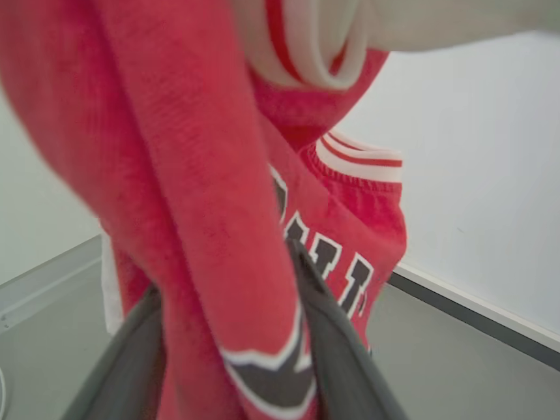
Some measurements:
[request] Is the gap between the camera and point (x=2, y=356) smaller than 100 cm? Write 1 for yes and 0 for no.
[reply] 1
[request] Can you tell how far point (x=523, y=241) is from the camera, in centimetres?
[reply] 57 cm
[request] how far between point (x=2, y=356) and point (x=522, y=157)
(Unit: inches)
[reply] 37 in
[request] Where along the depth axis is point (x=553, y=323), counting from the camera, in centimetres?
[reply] 59 cm
